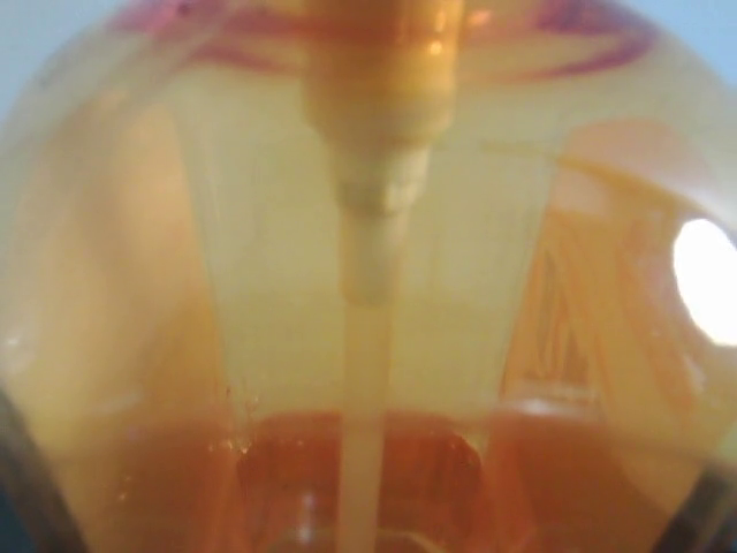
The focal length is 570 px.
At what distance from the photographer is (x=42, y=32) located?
40.6 cm

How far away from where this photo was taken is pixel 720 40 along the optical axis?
42.8 cm
